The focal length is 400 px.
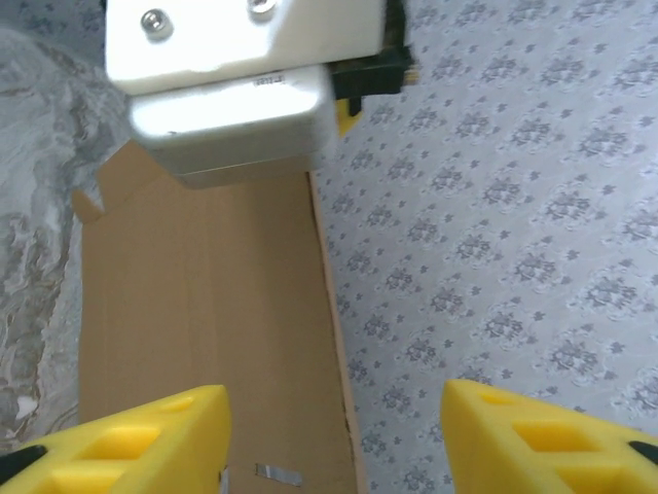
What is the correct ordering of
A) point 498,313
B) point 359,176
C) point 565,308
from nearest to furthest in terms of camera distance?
1. point 565,308
2. point 498,313
3. point 359,176

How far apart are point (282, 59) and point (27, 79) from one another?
0.672m

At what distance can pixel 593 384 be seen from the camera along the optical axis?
46.4 cm

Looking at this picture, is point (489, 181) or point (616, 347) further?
point (489, 181)

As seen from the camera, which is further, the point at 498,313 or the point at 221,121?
the point at 498,313

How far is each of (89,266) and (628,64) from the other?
712 millimetres

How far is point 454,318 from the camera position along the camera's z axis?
0.582 metres

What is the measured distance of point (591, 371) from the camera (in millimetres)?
468

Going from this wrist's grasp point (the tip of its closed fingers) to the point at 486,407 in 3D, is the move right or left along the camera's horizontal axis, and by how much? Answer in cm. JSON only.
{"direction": "right", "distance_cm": 2.9}

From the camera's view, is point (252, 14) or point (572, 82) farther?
point (572, 82)

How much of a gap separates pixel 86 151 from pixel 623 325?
0.740m

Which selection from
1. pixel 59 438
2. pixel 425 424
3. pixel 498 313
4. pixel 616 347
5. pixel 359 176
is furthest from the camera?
pixel 359 176

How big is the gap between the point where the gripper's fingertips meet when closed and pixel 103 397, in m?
0.436

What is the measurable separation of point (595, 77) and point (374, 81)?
1.862 ft

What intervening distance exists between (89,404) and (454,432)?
0.483 m

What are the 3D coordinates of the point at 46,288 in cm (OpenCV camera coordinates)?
(-33.7, 4.9, 47.3)

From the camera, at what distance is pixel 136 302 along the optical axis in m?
0.424

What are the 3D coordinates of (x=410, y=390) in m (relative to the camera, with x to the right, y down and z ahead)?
(0.122, 0.218, 0.610)

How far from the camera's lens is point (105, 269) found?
476mm

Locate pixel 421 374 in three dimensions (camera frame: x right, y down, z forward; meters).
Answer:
(0.136, 0.190, 0.602)

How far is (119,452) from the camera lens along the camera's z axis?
0.236 feet

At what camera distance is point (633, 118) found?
0.476 metres

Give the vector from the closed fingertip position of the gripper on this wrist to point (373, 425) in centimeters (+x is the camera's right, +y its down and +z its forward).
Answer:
(6.8, 25.0, 54.8)

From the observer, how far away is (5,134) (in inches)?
20.00

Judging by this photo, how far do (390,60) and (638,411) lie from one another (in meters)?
0.529

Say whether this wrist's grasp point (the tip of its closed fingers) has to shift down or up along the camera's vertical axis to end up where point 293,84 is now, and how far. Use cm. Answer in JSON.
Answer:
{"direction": "up", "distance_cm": 6.6}

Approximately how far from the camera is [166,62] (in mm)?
73
